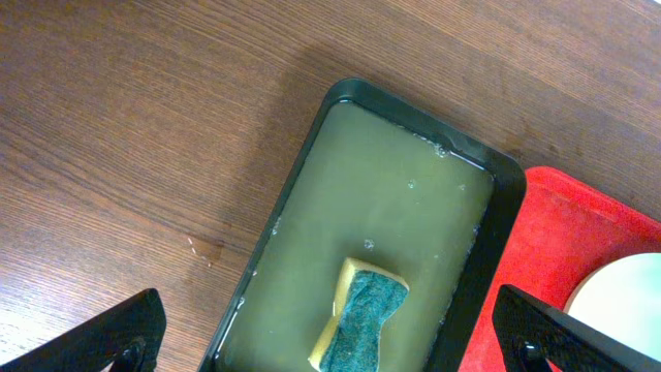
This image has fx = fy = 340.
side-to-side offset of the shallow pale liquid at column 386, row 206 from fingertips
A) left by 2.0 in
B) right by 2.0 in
B) right by 2.0 in
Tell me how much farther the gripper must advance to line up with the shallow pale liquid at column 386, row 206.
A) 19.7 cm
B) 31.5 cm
A) 19.7 cm
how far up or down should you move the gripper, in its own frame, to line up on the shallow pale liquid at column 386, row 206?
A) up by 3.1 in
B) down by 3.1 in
B) down by 3.1 in
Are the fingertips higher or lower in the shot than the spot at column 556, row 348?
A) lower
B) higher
B) higher
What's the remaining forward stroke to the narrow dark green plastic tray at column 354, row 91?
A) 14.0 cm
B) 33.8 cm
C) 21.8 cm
C) 21.8 cm
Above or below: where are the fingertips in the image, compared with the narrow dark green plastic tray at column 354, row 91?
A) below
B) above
A) below
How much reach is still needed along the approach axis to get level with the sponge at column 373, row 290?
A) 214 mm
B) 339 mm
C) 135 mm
C) 135 mm
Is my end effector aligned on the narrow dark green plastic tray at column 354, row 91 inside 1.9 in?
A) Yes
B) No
A) Yes
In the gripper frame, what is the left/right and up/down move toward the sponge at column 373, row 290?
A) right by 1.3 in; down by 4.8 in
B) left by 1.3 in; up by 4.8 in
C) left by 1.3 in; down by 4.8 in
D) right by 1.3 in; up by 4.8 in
A) right by 1.3 in; down by 4.8 in
